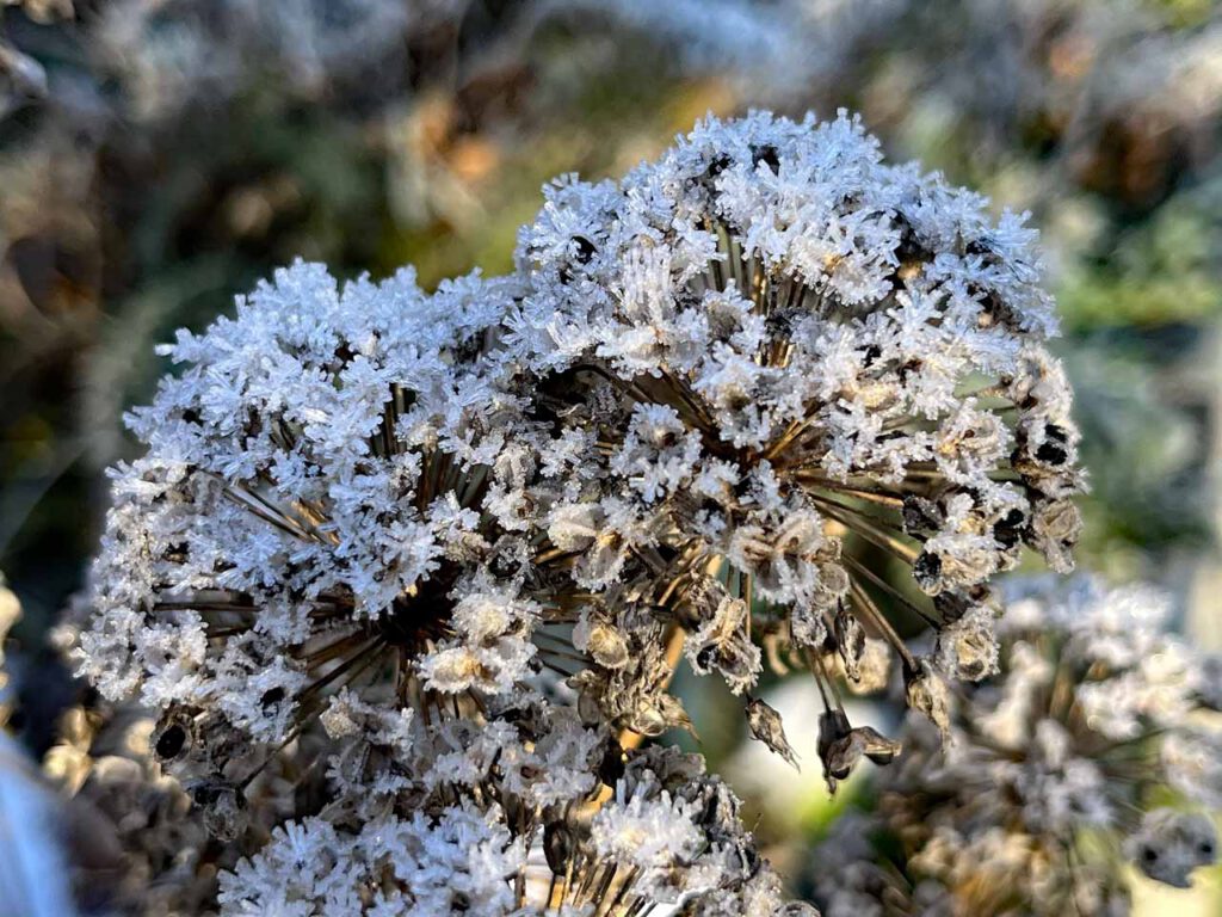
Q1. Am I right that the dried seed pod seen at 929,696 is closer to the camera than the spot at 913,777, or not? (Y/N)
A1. Y.

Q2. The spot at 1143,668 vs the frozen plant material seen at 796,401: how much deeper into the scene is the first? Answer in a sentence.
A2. The distance from the camera to the spot at 1143,668 exceeds that to the frozen plant material seen at 796,401 by 5 centimeters.

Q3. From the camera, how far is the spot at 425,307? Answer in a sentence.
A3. Relative to the camera, the spot at 425,307 sits at a depth of 14 centimeters.

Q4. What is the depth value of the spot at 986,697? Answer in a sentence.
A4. The range from the camera to the spot at 986,697 is 18 centimeters.

